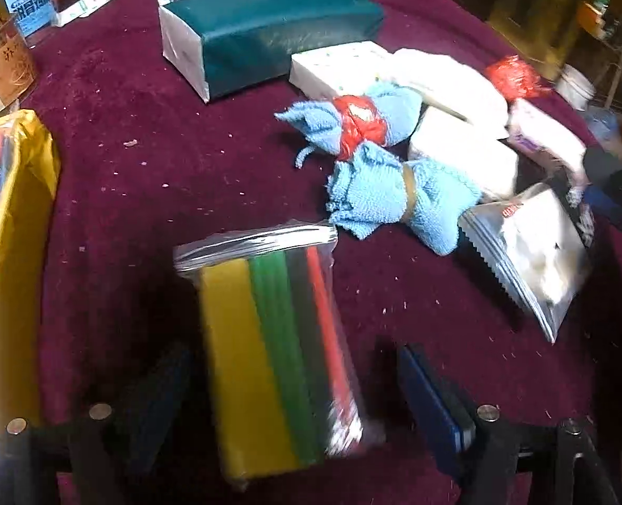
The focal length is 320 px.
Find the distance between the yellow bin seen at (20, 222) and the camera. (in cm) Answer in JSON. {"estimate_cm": 9.8}
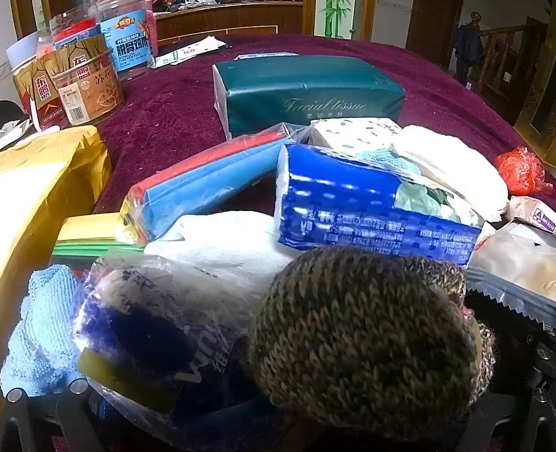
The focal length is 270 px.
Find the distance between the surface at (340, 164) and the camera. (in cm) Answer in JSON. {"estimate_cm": 7.8}
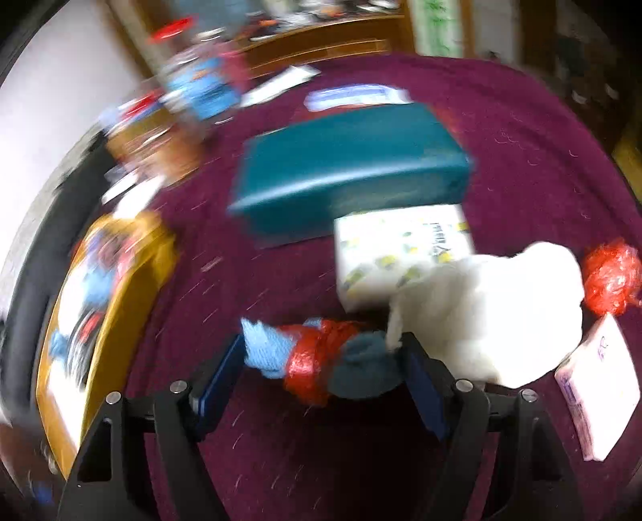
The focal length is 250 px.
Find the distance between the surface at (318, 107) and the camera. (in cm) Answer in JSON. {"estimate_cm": 23.9}
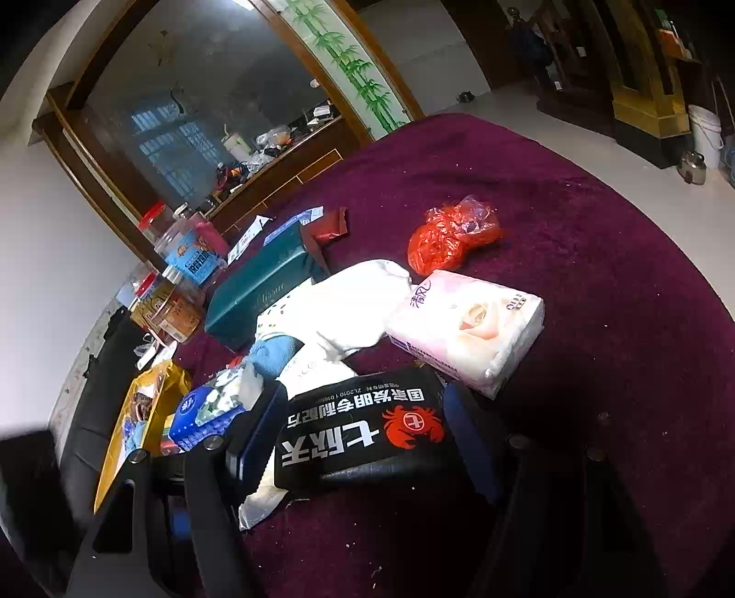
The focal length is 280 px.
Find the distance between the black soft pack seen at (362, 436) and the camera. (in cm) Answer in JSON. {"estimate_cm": 11.2}
